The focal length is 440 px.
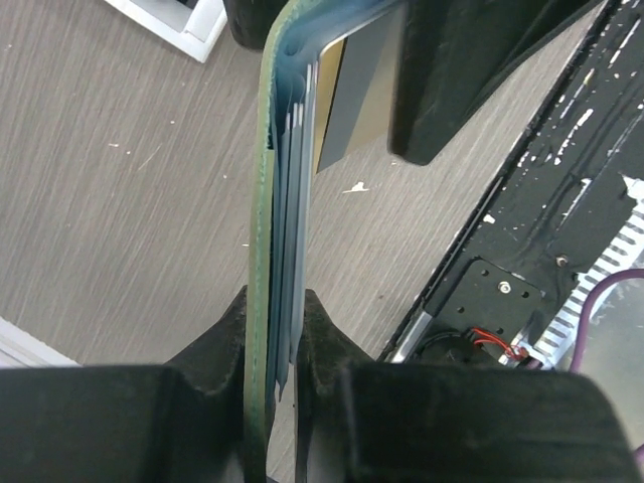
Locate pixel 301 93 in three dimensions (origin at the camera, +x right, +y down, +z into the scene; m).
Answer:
(-0.004, -0.028, 0.081)

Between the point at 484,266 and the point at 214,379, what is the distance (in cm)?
37.3

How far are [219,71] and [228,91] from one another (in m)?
0.019

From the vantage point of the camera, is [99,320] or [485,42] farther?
[99,320]

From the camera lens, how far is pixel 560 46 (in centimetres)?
37.4

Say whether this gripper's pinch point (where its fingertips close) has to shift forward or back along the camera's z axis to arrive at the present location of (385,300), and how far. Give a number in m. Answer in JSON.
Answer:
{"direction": "forward", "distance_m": 0.275}

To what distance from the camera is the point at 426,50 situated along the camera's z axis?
75 millimetres

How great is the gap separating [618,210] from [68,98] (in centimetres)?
51.6

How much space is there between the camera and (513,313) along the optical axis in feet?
1.348

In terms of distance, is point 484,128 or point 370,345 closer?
point 484,128

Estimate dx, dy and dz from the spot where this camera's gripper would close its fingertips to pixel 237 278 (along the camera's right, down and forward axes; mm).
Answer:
(-68, 18, 283)

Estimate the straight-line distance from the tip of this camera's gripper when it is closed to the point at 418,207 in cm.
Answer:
28.1

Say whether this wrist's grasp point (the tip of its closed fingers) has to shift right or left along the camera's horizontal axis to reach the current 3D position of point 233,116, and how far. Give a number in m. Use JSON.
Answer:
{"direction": "left", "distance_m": 0.066}

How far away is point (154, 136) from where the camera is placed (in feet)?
1.349

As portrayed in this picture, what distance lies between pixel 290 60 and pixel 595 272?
40.8 cm

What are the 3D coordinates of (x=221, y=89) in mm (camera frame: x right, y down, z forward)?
(-94, -142, 398)

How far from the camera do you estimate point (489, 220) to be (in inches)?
15.82

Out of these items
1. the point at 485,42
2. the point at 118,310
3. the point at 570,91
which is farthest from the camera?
the point at 118,310

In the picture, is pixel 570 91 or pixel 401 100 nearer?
pixel 401 100

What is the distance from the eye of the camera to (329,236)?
41.6 cm

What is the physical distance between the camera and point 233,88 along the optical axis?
0.398 metres

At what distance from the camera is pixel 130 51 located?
399 mm

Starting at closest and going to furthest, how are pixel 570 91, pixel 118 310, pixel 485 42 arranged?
pixel 485 42 < pixel 570 91 < pixel 118 310

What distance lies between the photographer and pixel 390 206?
407 mm

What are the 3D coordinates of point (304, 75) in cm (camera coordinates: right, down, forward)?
(-0.3, -3.1, 8.1)

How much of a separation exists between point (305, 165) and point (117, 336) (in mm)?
447

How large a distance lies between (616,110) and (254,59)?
0.308m
